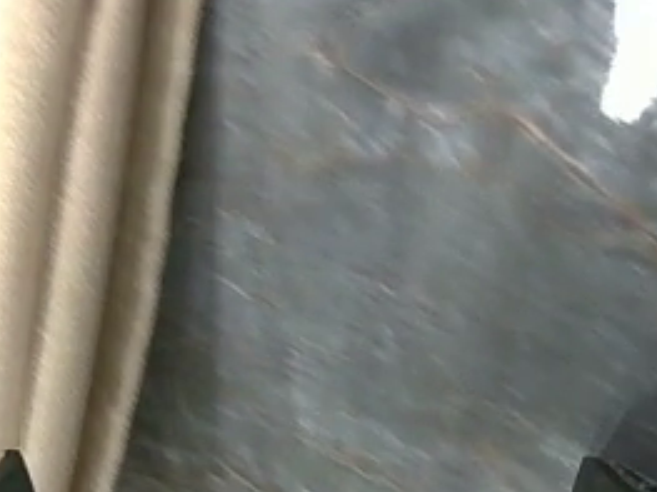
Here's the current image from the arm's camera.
Q: Let me check the distance from point (x=598, y=483) to point (x=410, y=128). Give it in centimetres. Leave out the unit.
A: 6
Q: Let me check the distance from point (x=281, y=206) to point (x=615, y=86). Give it in centimetres. Leave out the unit.
A: 7
Q: Let me check the distance from point (x=91, y=3) to point (x=490, y=303). Give it in centimetres. Leave out the unit.
A: 9
Q: Report the depth value at point (x=598, y=483). Give it in centimetres. Leave out the unit.
A: 14
Q: What's the z-distance of point (x=91, y=3) from the camera (centimetres)? Leave out the unit.
A: 18
Q: What's the camera's distance to point (x=345, y=31) (centimetres)? Leave out the unit.
A: 16
